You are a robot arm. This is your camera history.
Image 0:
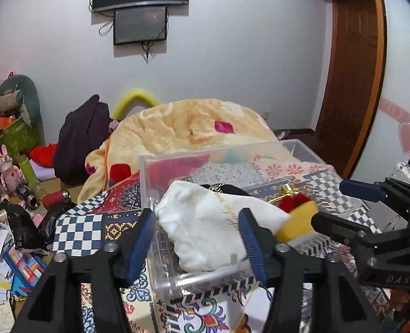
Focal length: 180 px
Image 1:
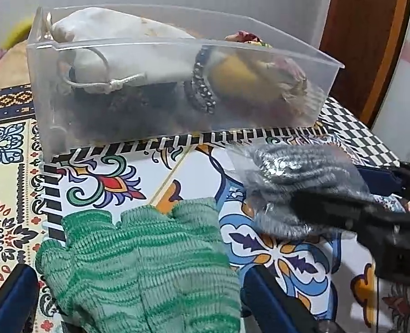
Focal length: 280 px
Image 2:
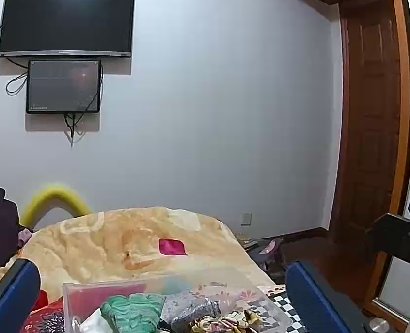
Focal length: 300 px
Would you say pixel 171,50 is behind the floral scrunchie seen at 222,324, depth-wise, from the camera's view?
Yep.
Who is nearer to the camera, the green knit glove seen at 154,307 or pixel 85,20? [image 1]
The green knit glove seen at 154,307.
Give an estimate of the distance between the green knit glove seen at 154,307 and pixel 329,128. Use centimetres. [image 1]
Approximately 27.5 cm.
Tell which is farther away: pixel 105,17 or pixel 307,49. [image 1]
Pixel 307,49.
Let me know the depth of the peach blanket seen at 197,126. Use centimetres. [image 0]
Approximately 72.1 cm.
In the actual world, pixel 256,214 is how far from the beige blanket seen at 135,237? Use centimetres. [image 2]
Approximately 142.9 cm.
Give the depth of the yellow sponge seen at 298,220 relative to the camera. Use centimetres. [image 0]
Approximately 18.5 cm.
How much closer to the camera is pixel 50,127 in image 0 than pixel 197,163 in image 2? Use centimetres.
72.5 cm.
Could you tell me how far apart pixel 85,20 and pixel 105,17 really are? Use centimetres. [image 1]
Approximately 1.9 cm.
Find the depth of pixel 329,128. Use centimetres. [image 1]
Approximately 29.1 cm.
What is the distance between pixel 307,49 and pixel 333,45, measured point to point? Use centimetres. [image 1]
Approximately 221.5 cm.
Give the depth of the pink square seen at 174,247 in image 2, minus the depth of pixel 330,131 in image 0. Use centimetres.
-96.2 cm.
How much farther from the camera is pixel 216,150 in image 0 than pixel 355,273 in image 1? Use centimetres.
10.5 cm.
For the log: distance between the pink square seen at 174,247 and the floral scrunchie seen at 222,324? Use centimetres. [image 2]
Approximately 60.7 cm.
